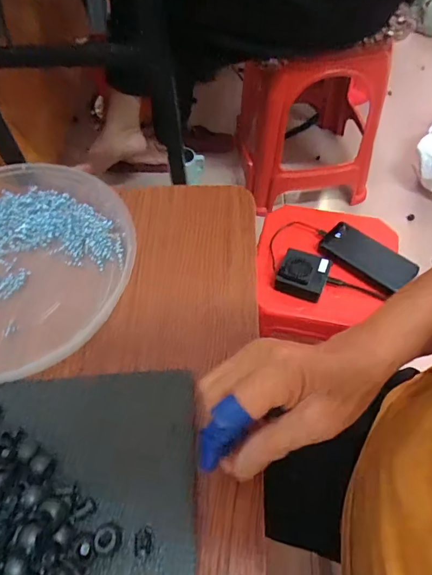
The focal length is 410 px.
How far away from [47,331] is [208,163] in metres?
0.997

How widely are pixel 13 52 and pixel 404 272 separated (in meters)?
0.751

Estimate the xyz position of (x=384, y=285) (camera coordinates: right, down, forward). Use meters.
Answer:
(0.272, -0.003, 0.663)

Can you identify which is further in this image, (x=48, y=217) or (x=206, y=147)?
(x=206, y=147)

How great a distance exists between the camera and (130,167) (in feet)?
3.875

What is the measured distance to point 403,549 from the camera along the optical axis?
27.4cm

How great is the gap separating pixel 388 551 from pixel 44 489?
9.45 inches

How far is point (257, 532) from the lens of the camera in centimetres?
27.5

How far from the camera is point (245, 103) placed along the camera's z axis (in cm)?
102.8

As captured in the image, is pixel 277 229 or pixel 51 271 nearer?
pixel 51 271

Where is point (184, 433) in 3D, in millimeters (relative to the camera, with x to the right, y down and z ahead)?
(-24, 111, 310)

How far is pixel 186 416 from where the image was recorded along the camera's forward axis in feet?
1.034

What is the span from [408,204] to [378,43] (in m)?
0.462

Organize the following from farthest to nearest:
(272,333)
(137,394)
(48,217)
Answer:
(272,333)
(48,217)
(137,394)

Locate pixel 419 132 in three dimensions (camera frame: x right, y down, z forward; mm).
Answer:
(563, -429, 1131)

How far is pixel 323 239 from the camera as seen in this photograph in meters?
0.714

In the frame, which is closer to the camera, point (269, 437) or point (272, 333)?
point (269, 437)

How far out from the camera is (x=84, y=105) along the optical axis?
1.343 m

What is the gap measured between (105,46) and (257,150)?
497 mm

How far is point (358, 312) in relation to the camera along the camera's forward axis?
65.3 centimetres

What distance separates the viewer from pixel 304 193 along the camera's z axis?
1.096 metres

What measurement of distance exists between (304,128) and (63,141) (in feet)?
2.734

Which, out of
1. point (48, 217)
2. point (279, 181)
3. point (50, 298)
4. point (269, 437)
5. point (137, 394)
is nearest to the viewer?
point (269, 437)
